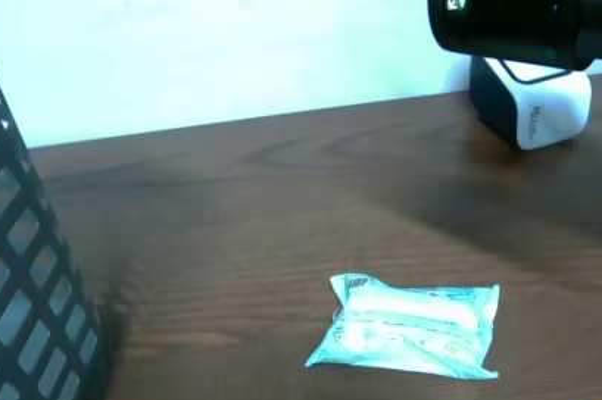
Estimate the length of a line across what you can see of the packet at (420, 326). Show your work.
Real size ≈ 10.8 cm
Edges: (335, 320), (492, 332)
Size in the image = √((492 - 335)² + (332 - 320)²) = 157 px
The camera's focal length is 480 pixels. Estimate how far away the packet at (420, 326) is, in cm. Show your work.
Distance = focal length × real size / size in the image = 480 × 10.8 / 157 = 33.0 cm
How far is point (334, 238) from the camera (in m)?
0.42
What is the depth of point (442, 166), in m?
0.48
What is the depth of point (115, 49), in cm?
51.8
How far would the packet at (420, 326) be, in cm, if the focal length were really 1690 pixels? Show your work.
Distance = focal length × real size / size in the image = 1690 × 10.8 / 157 = 116.3 cm
